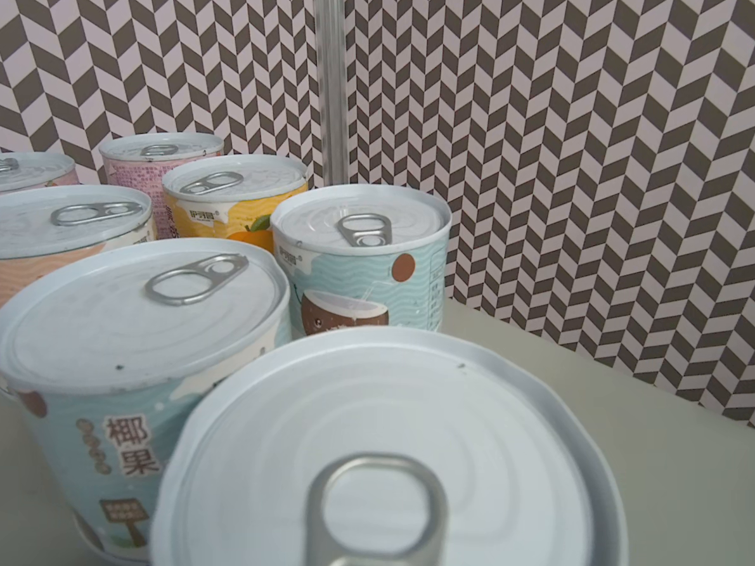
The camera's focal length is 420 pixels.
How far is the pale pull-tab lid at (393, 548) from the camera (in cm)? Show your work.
True span ≈ 2.0 cm
Opposite edges: (306, 547), (442, 549)
Apparent span = √((442 − 306)² + (549 − 547)²) = 136 px
Depth = focal length × true span ÷ apparent span = 420 × 2.0 ÷ 136 = 6.2 cm
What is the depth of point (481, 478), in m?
0.073
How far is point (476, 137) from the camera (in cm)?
58.0
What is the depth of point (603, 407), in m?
0.173
